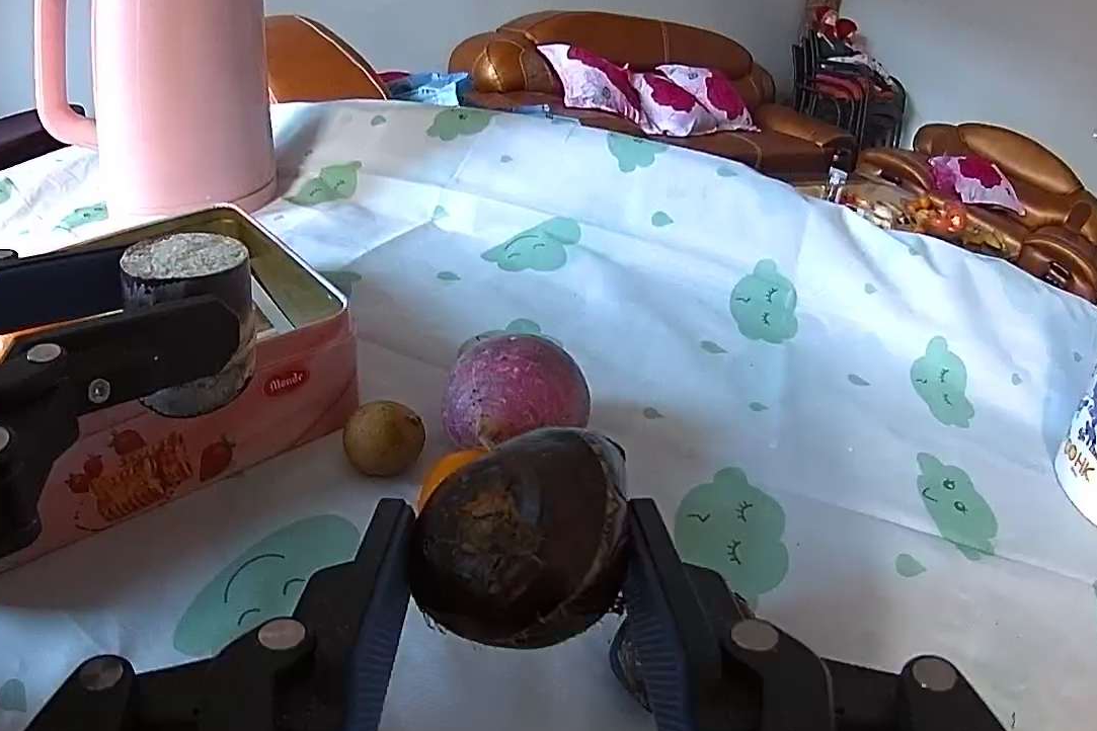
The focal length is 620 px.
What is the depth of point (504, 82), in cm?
237.2
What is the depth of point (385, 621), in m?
0.092
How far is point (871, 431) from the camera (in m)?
0.264
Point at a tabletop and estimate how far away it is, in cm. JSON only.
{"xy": [809, 368], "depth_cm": 30.7}
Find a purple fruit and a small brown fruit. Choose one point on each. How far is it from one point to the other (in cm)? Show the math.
Purple fruit: pixel (516, 388), depth ≈ 20.1 cm
Small brown fruit: pixel (384, 438), depth ≈ 20.7 cm
Offset in the image plane ≈ 4.8 cm
Depth offset = 20.7 - 20.1 = 0.6 cm
Distance = sqrt(offset in the image plane^2 + depth offset^2) = sqrt(4.8^2 + 0.6^2) = 4.8 cm
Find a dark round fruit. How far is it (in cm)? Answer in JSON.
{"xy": [521, 535], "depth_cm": 9.9}
